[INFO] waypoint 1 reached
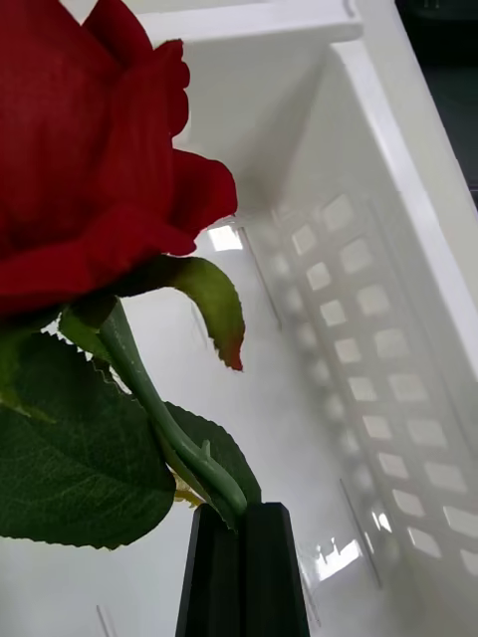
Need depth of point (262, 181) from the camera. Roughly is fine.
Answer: about 26cm
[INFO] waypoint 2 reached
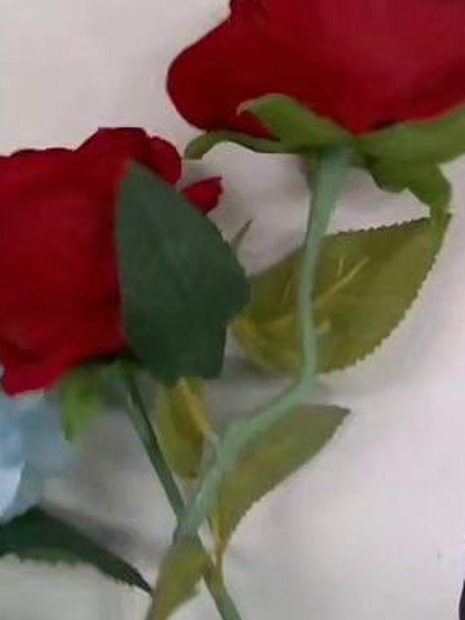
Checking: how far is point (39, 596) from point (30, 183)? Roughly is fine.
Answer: about 16cm
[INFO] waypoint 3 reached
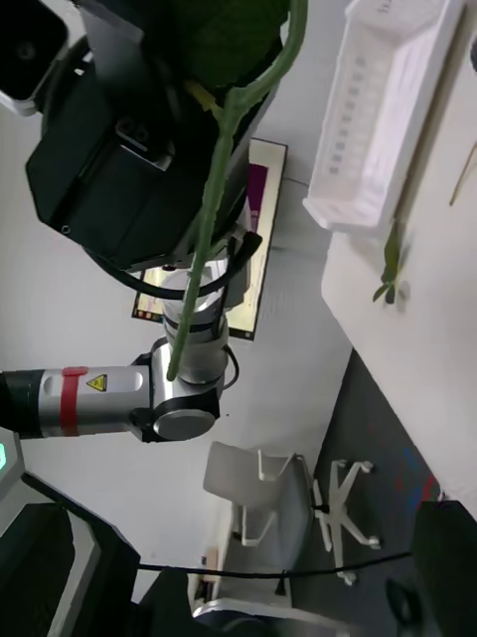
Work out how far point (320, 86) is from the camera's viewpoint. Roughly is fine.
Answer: about 210cm
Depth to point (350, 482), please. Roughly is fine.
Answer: about 225cm
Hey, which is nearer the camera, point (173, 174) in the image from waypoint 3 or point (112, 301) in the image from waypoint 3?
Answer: point (173, 174) in the image from waypoint 3
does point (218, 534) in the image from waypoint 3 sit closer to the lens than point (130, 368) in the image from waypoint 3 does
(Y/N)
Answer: N
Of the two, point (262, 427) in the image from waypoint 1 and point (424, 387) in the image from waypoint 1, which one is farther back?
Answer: point (262, 427) in the image from waypoint 1
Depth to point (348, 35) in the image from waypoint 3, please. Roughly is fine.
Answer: about 73cm
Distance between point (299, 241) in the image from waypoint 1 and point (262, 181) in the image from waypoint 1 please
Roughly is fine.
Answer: about 5cm
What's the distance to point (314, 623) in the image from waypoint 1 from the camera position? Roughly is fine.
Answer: about 23cm
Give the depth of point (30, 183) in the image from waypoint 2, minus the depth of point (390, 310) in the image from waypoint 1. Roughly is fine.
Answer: -4cm
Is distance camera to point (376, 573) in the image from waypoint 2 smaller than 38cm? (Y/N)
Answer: Y
